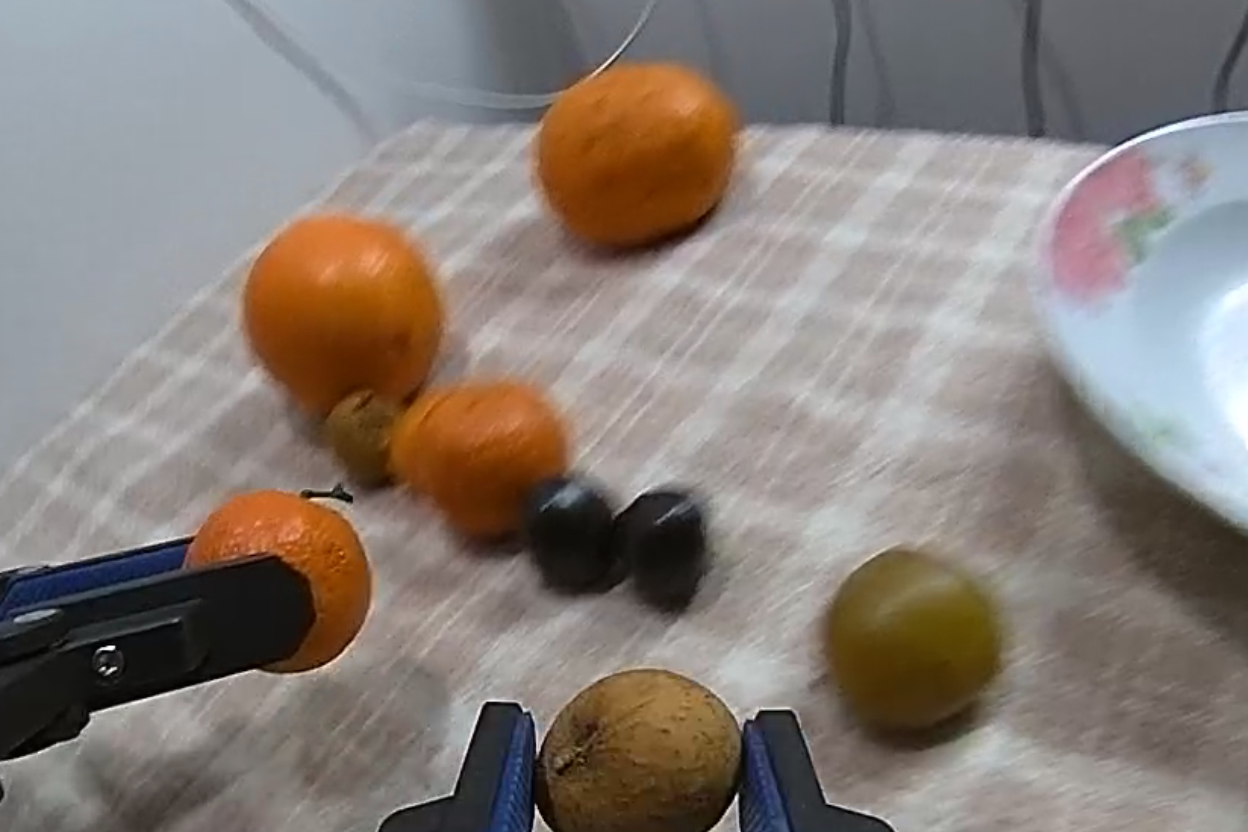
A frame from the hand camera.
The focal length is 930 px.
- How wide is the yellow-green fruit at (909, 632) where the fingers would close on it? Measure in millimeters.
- 31 mm
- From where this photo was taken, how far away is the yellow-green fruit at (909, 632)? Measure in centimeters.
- 15.0 cm
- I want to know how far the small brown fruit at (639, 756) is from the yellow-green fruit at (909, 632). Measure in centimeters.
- 6.3 cm
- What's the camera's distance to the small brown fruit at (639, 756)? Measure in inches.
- 4.3 in
